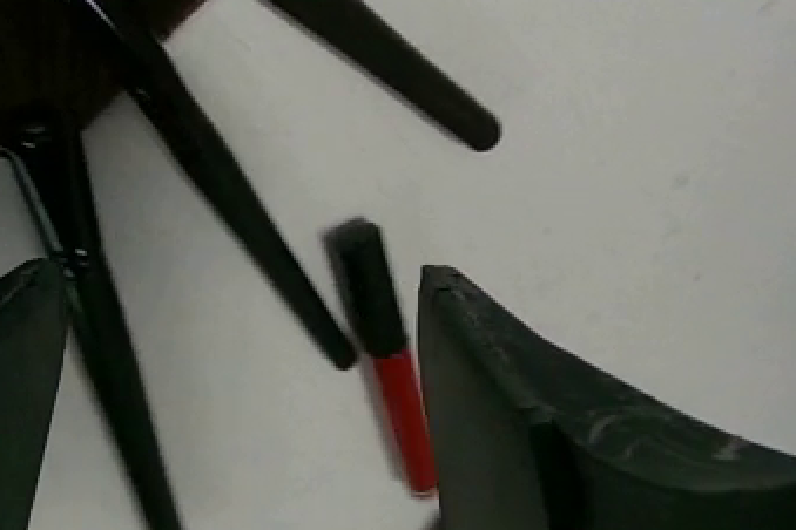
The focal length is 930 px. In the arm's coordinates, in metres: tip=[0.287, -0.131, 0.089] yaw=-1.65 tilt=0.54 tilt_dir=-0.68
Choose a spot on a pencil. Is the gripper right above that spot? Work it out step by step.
Pencil: pixel (383, 364)
Spot straight below the gripper: (154, 132)
Offset right in the image ≈ 0.060 m
Offset up in the image ≈ -0.078 m
Image right, in the arm's axes = (cos(yaw), sin(yaw)) = (cos(-1.65), sin(-1.65)) = (-0.079, -0.997)
Image up, in the arm's axes = (-sin(yaw), cos(yaw)) = (0.997, -0.079)
Move = offset right × image right + offset up × image up = 0.060 × (-0.079, -0.997) + (-0.078) × (0.997, -0.079) = (-0.083, -0.054) m
Goal = tip + move = (0.287, -0.131) + (-0.083, -0.054) = (0.204, -0.185) m
Distance to move = √((-0.083)² + (-0.054)²) = 0.099 m
Lined up (within 0.02 m)? 0.099 ≥ 0.02, so no
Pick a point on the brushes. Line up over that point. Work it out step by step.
Brushes: pixel (43, 57)
Spot straight below the gripper: (154, 132)
Offset right in the image ≈ -0.023 m
Offset up in the image ≈ 0.020 m
Image right, in the arm's axes = (cos(yaw), sin(yaw)) = (cos(-1.65), sin(-1.65)) = (-0.079, -0.997)
Image up, in the arm's axes = (-sin(yaw), cos(yaw)) = (0.997, -0.079)
Move = offset right × image right + offset up × image up = -0.023 × (-0.079, -0.997) + 0.020 × (0.997, -0.079) = (0.022, 0.021) m
Goal = tip + move = (0.287, -0.131) + (0.022, 0.021) = (0.309, -0.110) m
Distance to move = √(0.022² + 0.021²) = 0.030 m
Lined up to begin with (within 0.02 m)? 0.030 ≥ 0.02, so no
